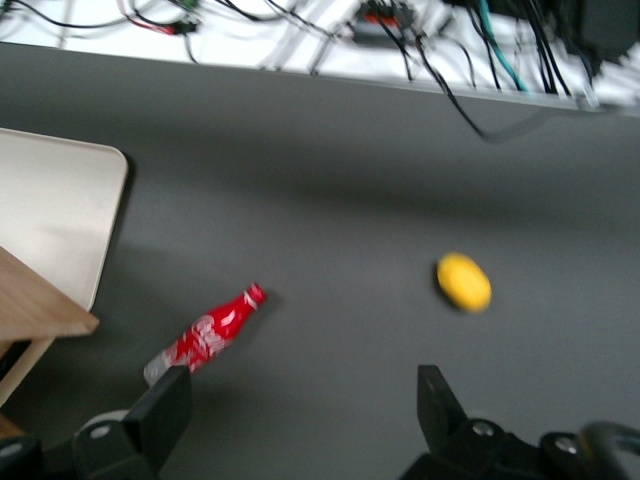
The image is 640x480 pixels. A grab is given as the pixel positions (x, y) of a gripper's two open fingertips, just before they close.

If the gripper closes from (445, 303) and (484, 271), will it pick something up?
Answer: Yes

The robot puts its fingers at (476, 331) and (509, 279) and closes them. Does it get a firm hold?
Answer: No

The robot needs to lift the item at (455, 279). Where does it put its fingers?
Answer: [[441, 300], [481, 266]]

